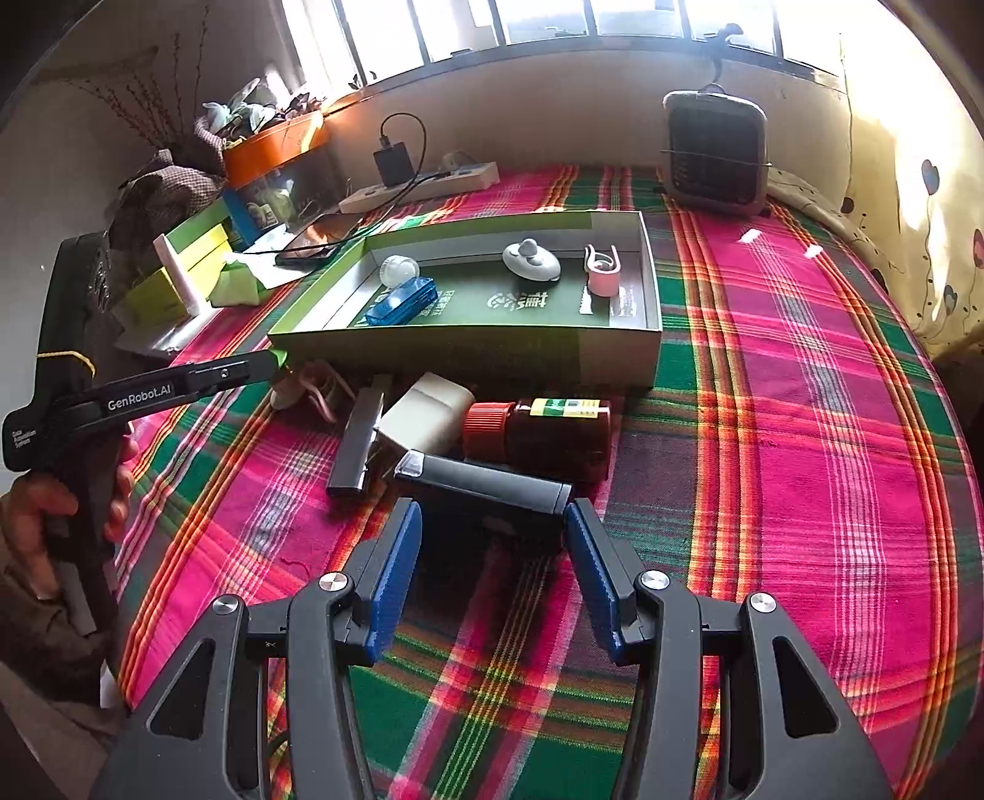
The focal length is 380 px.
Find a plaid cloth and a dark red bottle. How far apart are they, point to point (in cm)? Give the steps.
Plaid cloth: at (794, 454), depth: about 13.1 cm
Dark red bottle: at (561, 440), depth: about 13.6 cm
Offset in the image plane: about 11.3 cm
Depth offset = 13.6 - 13.1 = 0.5 cm
Distance = sqrt(offset in the image plane^2 + depth offset^2) = sqrt(11.3^2 + 0.5^2) = 11.3 cm
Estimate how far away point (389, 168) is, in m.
0.479
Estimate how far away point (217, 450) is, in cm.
21.6
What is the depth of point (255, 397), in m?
0.244
